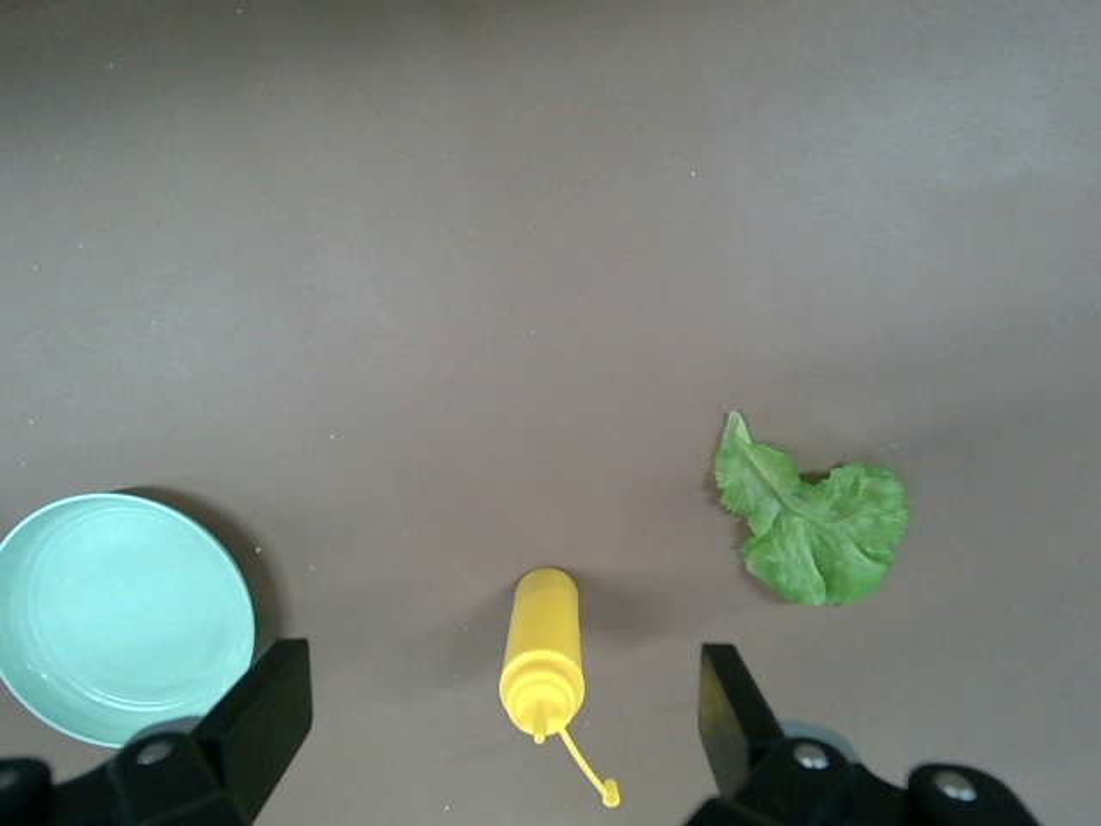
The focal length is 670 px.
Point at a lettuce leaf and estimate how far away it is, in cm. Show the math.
Pixel: (823, 541)
Edge pixels: (720, 490), (894, 556)
Size in the image = √((894 − 720)² + (556 − 490)²) = 186 px
True size ≈ 13.9 cm
Distance from the camera = focal length × true size / size in the image = 670 × 13.9 / 186 = 50.1 cm
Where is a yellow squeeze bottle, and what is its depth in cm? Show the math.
Pixel: (541, 675)
Edge pixels: (503, 702), (584, 685)
Size in the image = √((584 − 503)² + (702 − 685)²) = 83 px
True size ≈ 4.6 cm
Distance from the camera = focal length × true size / size in the image = 670 × 4.6 / 83 = 37.1 cm
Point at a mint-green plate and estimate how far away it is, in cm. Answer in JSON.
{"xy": [128, 627], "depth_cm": 50.7}
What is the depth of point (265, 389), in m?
0.485
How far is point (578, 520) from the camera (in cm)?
49.8
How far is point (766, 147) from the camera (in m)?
0.458
